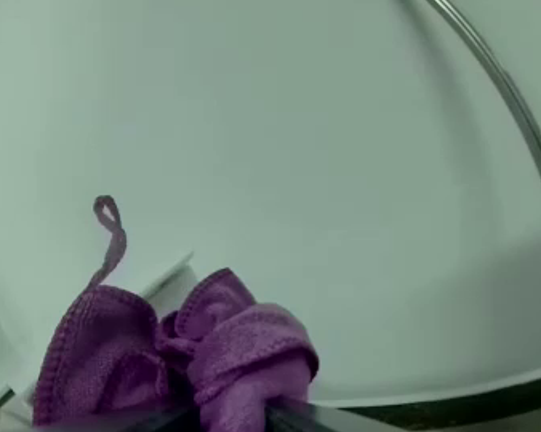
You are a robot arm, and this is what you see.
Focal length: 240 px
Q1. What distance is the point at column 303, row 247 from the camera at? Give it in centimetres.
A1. 39.5 centimeters

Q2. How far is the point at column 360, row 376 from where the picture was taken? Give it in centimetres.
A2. 39.3 centimeters

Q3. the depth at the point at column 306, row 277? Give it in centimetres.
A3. 40.2 centimeters

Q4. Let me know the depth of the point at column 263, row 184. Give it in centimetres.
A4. 39.6 centimeters

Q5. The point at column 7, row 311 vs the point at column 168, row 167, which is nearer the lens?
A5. The point at column 168, row 167

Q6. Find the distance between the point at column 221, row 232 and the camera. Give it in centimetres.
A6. 44.0 centimeters

